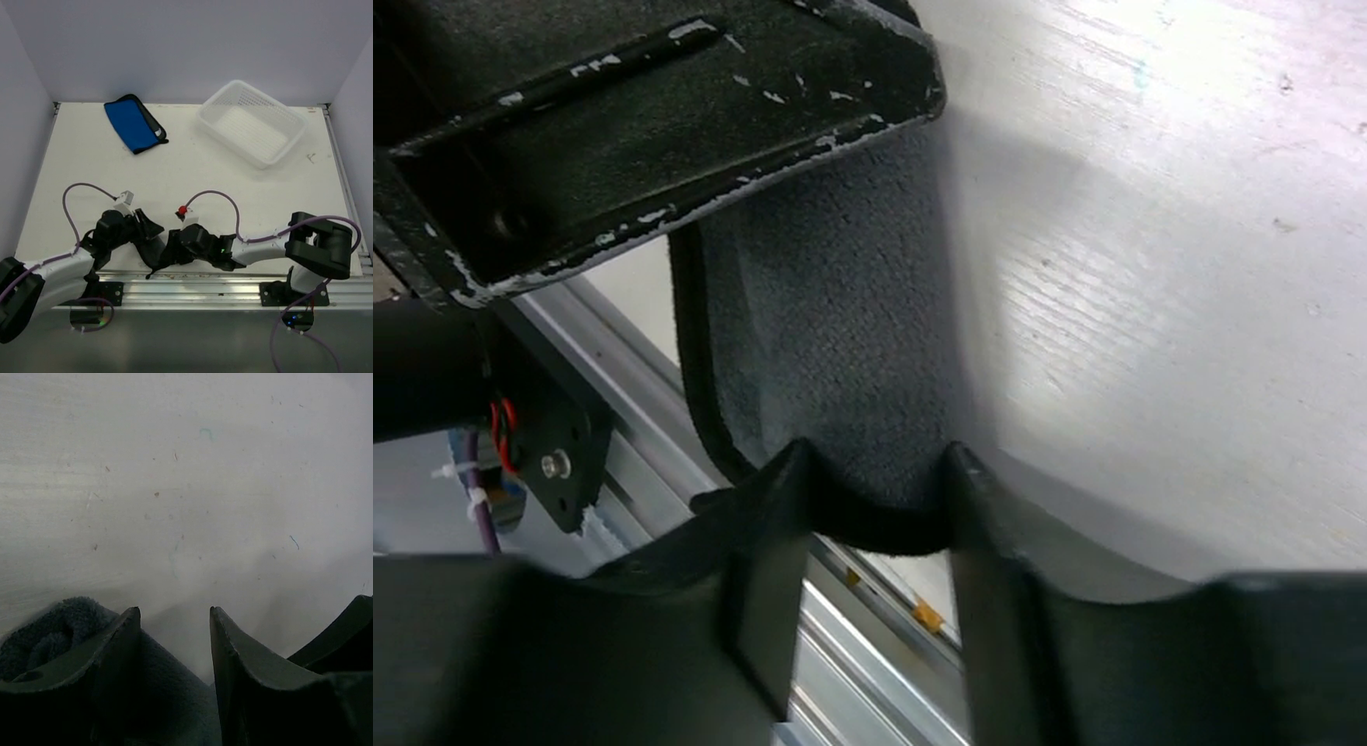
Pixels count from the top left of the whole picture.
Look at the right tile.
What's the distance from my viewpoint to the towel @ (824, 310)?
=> 5.7 inches
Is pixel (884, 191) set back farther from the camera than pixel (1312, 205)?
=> yes
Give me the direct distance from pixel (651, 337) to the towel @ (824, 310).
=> 4.5 inches
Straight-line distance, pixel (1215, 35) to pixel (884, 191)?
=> 2.8 inches
